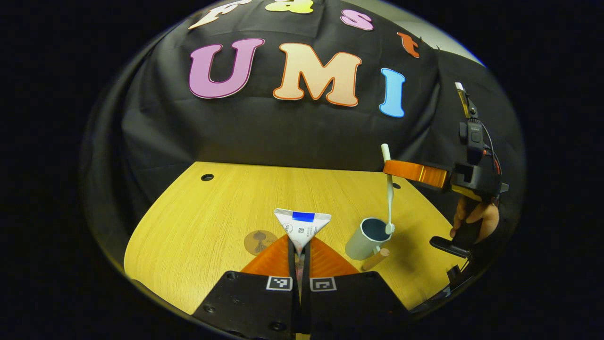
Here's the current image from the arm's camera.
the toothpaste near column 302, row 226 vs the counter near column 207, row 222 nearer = toothpaste
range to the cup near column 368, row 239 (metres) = 0.249
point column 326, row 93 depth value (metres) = 0.530
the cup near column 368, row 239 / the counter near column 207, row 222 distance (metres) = 0.400
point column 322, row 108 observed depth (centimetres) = 56.8
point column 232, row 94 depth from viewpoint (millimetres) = 468
